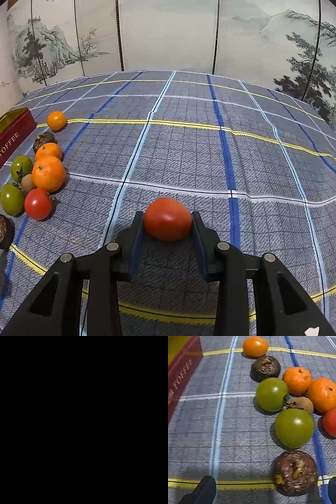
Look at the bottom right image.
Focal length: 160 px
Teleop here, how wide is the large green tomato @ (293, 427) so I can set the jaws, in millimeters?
36 millimeters

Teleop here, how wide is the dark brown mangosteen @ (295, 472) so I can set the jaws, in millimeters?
37 millimeters

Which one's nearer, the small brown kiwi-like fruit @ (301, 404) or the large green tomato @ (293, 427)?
The large green tomato

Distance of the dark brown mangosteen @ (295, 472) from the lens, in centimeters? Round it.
12 centimeters

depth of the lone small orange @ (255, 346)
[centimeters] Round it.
22 centimeters

